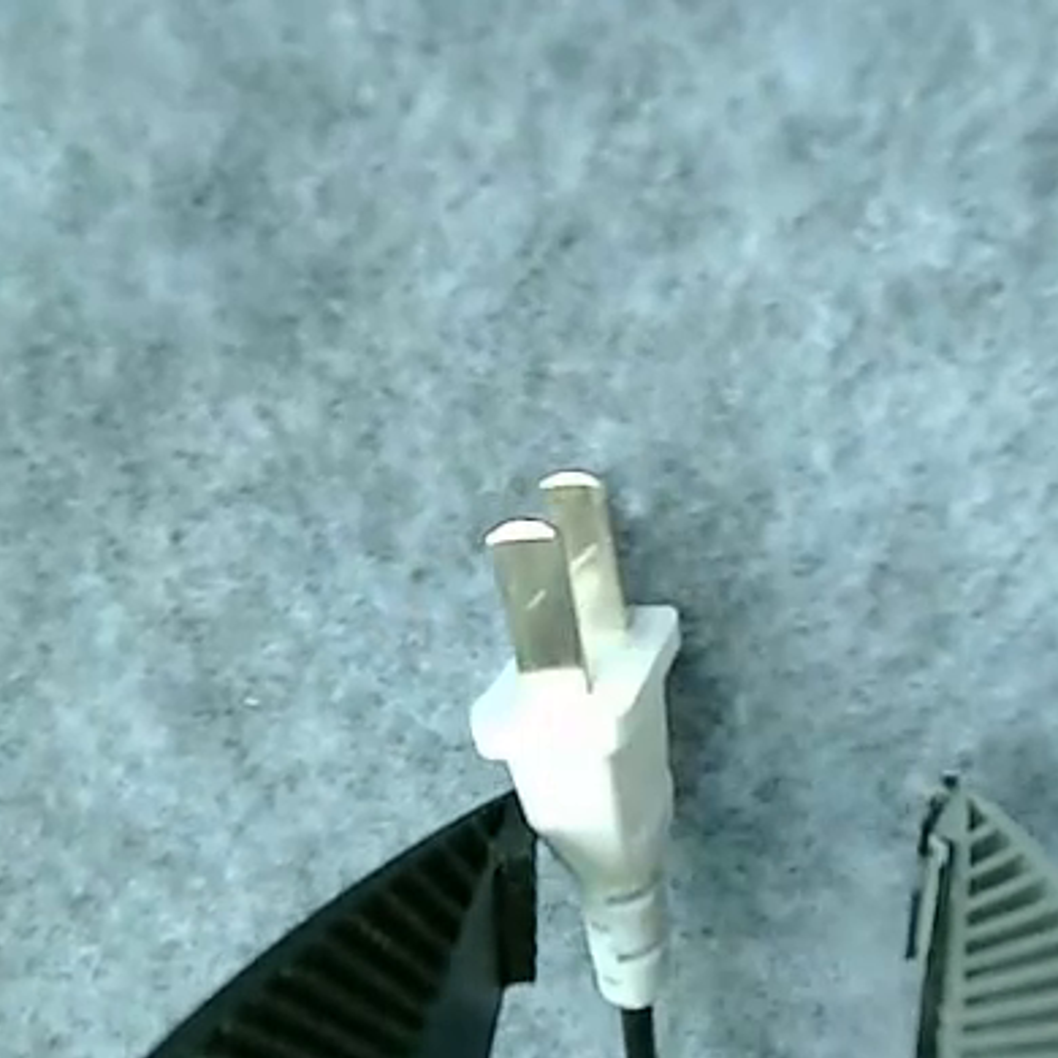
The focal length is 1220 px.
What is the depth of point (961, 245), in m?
0.107
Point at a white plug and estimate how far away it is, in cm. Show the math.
Pixel: (576, 717)
Endpoints: (475, 736), (664, 742)
Size in pixels = √((664 − 475)² + (742 − 736)²) = 189 px
Physical size ≈ 1.8 cm
Distance from the camera = focal length × physical size / size in pixels = 1220 × 1.8 / 189 = 11.6 cm
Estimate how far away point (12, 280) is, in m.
0.114
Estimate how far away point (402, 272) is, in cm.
11.1
